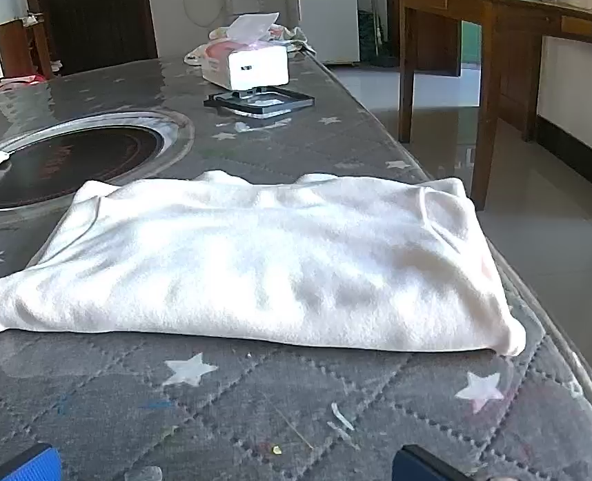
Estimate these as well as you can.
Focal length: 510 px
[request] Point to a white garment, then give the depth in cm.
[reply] (261,261), 25.6 cm
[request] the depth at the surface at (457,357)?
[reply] 22.8 cm
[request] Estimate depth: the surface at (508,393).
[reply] 20.7 cm
